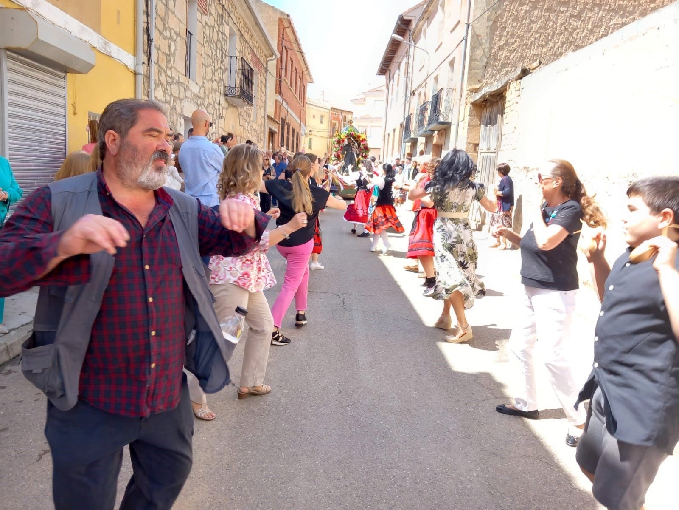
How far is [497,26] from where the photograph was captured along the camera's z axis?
1520 cm

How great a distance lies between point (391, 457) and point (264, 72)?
2294 centimetres

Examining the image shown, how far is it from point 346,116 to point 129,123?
236 ft

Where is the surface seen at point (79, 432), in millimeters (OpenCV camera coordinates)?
(-859, 583, 1756)

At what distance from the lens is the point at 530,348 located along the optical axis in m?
3.68

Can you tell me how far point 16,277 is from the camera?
1.49 m

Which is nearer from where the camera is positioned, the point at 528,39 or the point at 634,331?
the point at 634,331

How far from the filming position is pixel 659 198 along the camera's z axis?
2068 millimetres

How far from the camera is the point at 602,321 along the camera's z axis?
2.26 metres

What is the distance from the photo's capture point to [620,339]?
2.13 meters

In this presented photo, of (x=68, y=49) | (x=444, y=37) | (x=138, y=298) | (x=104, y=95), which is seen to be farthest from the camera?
(x=444, y=37)

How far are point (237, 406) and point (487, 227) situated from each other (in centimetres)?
1104

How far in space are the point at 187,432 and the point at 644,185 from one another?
204 centimetres

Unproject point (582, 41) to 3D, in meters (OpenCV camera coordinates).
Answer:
(6.96, -6.12, 15.27)

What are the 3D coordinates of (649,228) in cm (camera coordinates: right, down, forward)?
(122, -11, 209)

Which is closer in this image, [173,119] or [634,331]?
[634,331]

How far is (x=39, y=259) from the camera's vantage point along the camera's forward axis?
4.83ft

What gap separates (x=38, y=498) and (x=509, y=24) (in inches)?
632

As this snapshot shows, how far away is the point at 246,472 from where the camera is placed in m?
2.96

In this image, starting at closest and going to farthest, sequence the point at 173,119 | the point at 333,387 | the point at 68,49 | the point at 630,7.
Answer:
the point at 333,387 < the point at 68,49 < the point at 173,119 < the point at 630,7

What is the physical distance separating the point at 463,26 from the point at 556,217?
1463 cm

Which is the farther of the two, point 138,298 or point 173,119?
point 173,119

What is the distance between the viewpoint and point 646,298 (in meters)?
2.03
